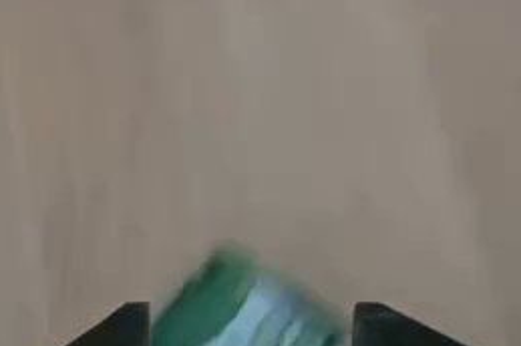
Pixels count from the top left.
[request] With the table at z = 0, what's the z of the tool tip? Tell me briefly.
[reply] The tips are 0.029 meters up.
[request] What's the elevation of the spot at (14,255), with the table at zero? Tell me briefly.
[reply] It's 0.000 meters up.
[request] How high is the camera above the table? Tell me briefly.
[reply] It's 0.140 meters up.
